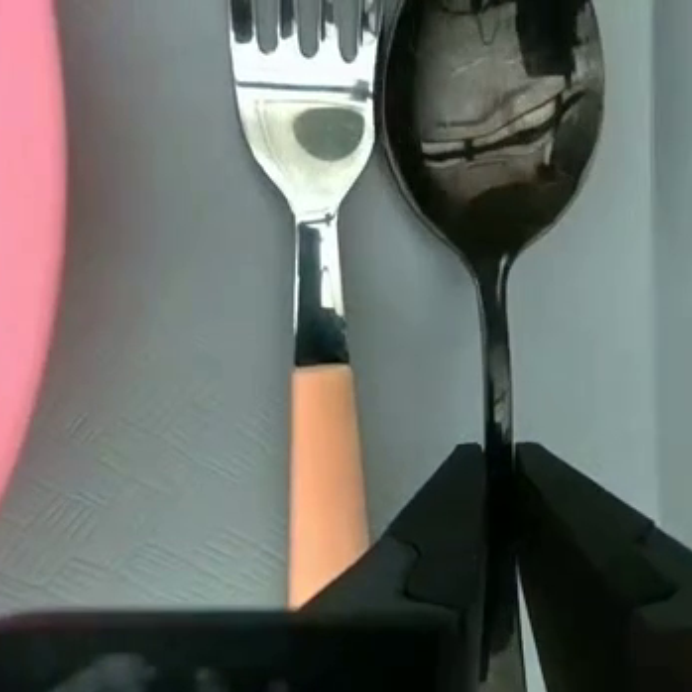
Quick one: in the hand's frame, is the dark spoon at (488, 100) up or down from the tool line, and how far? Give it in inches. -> 2.3 inches up
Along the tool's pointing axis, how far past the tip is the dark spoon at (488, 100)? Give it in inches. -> 0.3 inches
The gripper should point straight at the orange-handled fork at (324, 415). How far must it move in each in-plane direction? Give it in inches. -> 1.2 inches left, 0.3 inches up
